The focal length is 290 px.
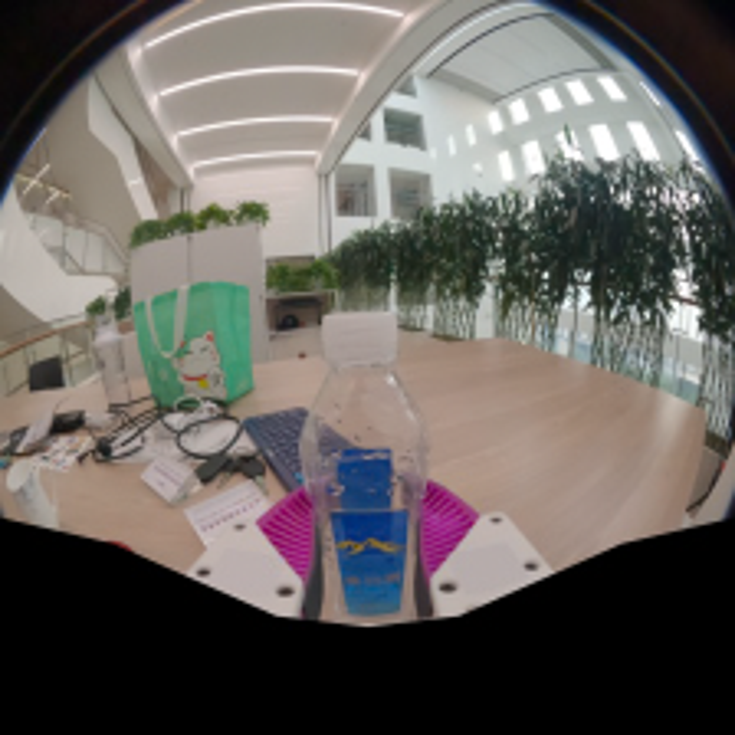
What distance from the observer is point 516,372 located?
0.718 metres

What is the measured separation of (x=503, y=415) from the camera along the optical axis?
47.5 centimetres

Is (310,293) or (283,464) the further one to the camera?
(310,293)

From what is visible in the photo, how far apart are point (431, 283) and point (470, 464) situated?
9.768 ft

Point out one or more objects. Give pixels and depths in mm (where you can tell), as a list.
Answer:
- white ceiling (280, 67)
- pale wooden tabletop (526, 421): 439 mm

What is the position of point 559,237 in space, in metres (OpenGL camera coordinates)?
(1.299, 0.873, -1.483)

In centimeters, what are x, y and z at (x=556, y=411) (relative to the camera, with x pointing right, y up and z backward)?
(35.9, -8.9, -46.1)

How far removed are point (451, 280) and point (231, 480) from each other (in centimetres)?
283.0

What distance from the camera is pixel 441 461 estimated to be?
1.175 ft

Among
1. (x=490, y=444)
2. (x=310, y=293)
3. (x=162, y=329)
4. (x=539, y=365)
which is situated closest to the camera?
(x=490, y=444)

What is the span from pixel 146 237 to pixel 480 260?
136.69 inches

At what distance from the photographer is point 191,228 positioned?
2370 millimetres

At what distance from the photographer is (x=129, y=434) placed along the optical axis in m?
0.386

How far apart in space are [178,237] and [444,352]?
285.5 centimetres

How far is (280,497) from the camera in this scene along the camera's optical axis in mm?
291

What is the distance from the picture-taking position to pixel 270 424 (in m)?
0.450

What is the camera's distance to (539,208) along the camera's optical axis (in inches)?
61.06

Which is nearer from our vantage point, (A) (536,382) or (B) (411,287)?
(A) (536,382)
